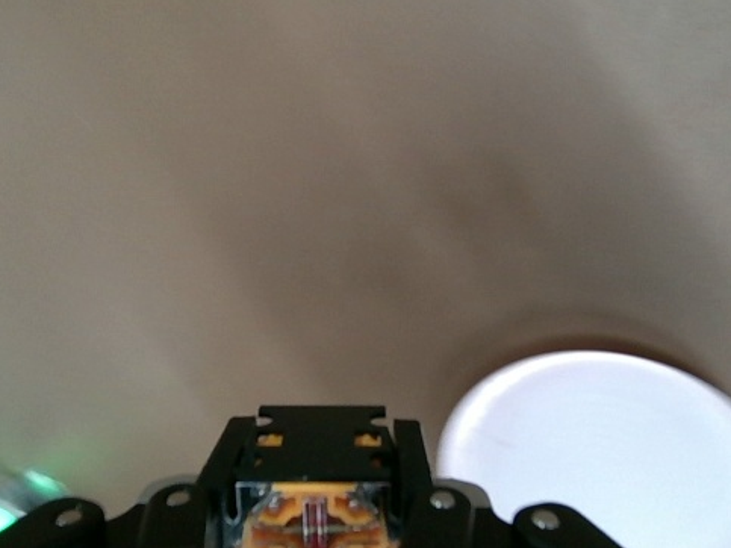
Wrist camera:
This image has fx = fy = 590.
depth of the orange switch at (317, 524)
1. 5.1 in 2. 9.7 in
1
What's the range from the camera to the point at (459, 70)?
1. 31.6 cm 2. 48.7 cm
1
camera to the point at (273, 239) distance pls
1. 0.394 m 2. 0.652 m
1
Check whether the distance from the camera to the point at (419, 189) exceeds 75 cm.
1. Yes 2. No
2
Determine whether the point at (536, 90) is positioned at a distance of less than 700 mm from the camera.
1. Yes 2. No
1
